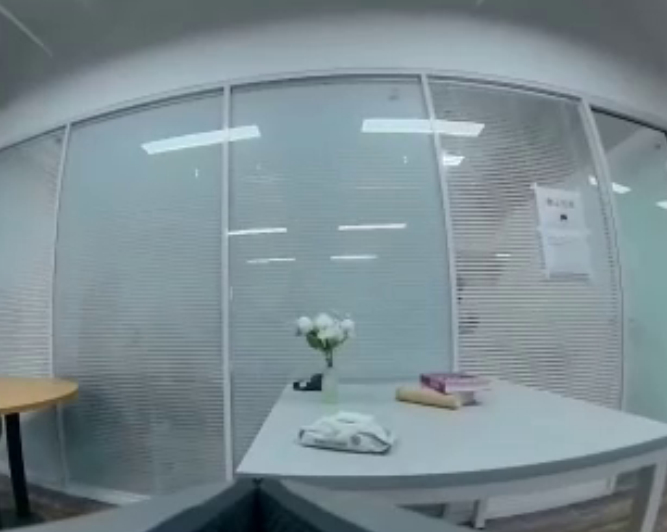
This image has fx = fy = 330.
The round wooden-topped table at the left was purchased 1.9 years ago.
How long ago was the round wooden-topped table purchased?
The round wooden-topped table was purchased 1.9 years ago.
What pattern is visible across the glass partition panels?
Horizontal stripes
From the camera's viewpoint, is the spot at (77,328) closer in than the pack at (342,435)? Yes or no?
no
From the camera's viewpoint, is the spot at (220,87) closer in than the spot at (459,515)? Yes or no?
no
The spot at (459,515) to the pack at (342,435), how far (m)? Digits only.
1.40
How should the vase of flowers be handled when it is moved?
Gently, keeping it upright
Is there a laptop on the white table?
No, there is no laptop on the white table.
